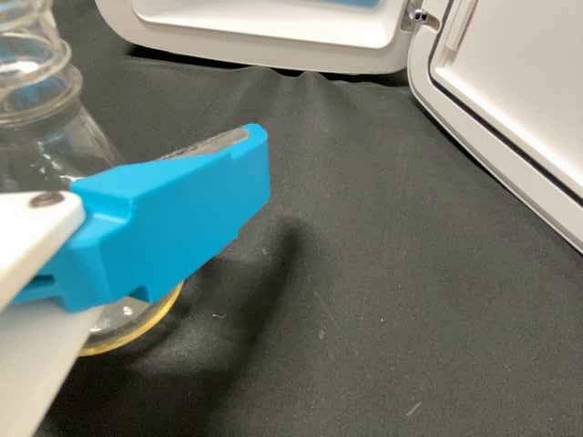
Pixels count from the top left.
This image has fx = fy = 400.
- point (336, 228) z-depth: 231 millimetres
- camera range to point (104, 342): 166 millimetres
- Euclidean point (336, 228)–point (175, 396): 121 millimetres
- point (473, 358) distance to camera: 183 millimetres
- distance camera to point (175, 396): 162 millimetres
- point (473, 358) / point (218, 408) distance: 116 millimetres
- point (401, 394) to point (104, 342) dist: 126 millimetres
